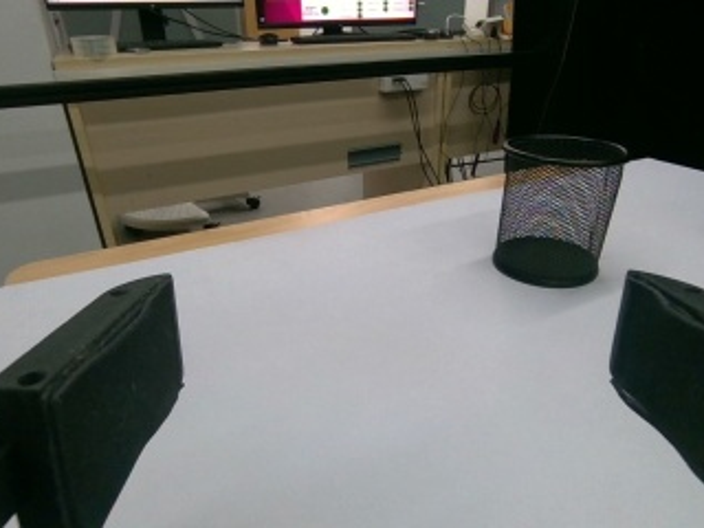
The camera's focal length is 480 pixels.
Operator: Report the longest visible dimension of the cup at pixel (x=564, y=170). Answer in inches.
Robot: Probably 4.8 inches.
